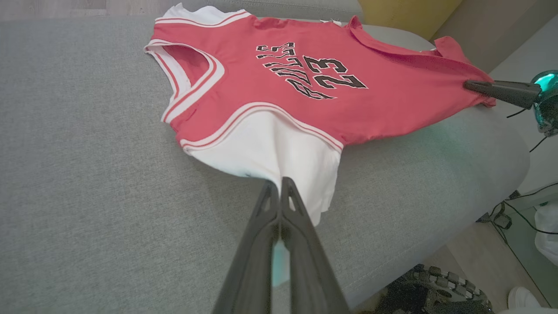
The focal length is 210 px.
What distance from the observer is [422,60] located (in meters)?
0.321

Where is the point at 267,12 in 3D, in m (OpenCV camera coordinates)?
(-0.029, -0.401, 0.547)

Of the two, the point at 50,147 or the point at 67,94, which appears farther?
the point at 67,94

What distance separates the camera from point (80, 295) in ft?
0.488

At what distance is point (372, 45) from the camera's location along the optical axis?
1.267ft

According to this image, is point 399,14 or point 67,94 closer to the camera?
point 67,94

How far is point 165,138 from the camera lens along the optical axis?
0.218 m

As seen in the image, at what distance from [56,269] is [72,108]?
0.517 feet

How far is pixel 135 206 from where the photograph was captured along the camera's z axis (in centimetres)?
18.4

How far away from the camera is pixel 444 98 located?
28.6cm

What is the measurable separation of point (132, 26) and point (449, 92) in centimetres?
47.0

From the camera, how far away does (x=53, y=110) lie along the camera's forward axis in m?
0.206

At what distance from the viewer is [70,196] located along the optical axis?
0.174 metres

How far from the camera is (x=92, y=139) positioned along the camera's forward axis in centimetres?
20.0

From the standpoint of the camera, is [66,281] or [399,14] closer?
[66,281]

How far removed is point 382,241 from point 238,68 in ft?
0.879

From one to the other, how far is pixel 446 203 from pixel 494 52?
2.551 ft

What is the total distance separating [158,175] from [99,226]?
0.202 feet

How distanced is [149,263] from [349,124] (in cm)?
24.2

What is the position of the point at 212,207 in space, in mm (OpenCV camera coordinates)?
(-62, 39, 201)

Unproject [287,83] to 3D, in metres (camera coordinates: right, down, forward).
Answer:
(0.010, -0.098, 0.254)

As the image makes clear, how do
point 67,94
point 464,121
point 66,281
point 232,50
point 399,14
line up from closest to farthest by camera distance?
point 66,281 < point 67,94 < point 232,50 < point 464,121 < point 399,14

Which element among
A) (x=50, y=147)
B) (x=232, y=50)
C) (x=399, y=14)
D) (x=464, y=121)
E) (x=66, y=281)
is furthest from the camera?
(x=399, y=14)
